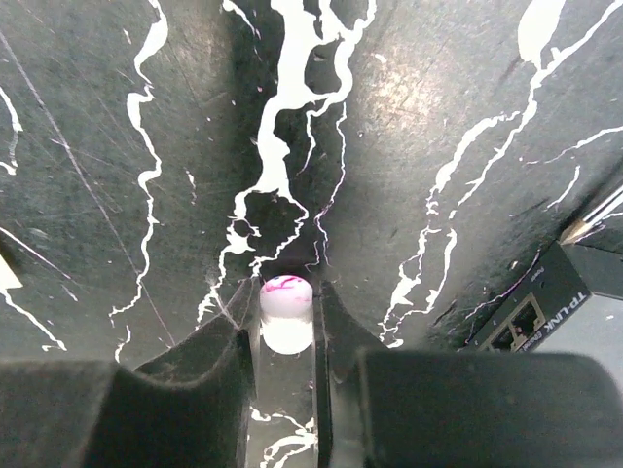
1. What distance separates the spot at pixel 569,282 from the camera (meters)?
0.135 m
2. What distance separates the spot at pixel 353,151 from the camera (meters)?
0.123 m
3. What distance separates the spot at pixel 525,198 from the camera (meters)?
0.134 m
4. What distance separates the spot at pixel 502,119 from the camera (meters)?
0.116 m
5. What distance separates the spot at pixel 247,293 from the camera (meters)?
0.124 m
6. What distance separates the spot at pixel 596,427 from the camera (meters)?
0.030 m
